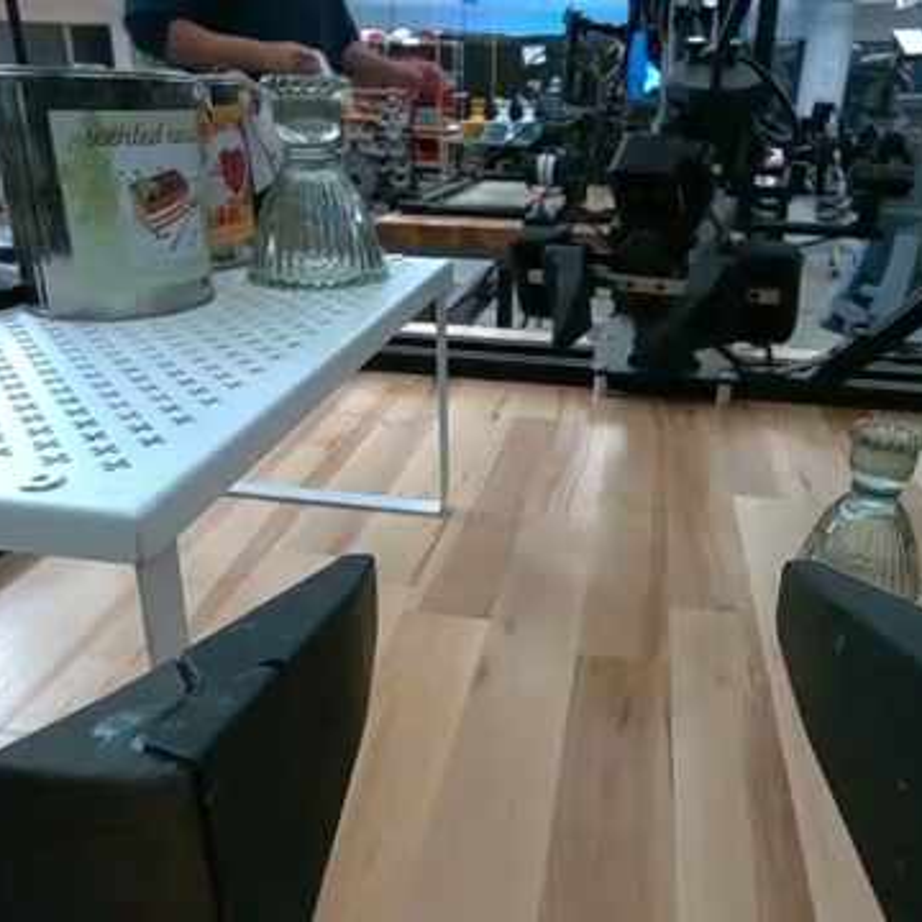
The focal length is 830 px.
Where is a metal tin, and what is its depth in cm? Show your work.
Location: (98, 129)
Opposite edges: (5, 196), (199, 185)
Size in the image = √((199 - 5)² + (196 - 185)²) = 194 px
Physical size ≈ 7.7 cm
Distance from the camera = focal length × physical size / size in the image = 830 × 7.7 / 194 = 32.9 cm
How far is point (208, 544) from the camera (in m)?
0.462
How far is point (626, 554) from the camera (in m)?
0.475
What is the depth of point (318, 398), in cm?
28.0
